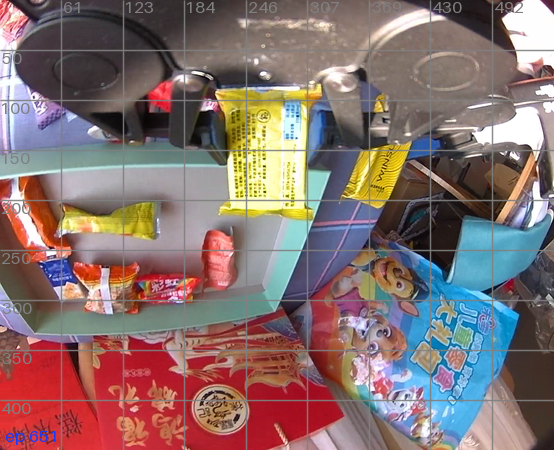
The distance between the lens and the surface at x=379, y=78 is fifty millimetres.
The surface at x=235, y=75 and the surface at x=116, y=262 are three hundred millimetres apart.
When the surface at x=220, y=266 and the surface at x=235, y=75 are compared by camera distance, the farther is the surface at x=220, y=266.
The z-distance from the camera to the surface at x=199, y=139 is ninety-nine millimetres.
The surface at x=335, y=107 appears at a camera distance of sixty-six millimetres.
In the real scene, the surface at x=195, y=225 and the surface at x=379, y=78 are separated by two hundred seventy-three millimetres, point to point.
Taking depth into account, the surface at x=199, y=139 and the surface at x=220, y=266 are two hundred fifty-one millimetres apart.
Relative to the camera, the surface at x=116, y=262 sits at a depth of two hundred seventy-eight millimetres.
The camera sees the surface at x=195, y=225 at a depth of two hundred ninety-six millimetres.
